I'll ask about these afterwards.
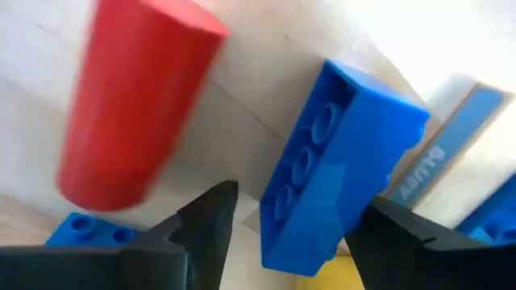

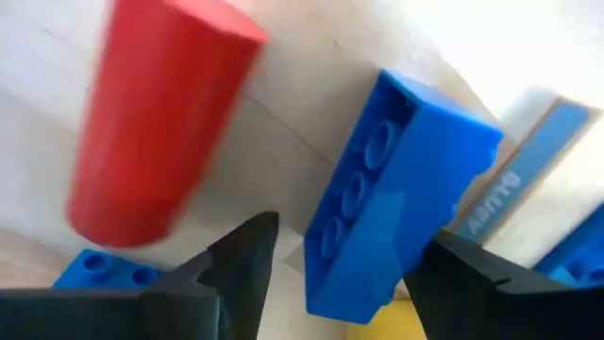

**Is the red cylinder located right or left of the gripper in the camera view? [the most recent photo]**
Left.

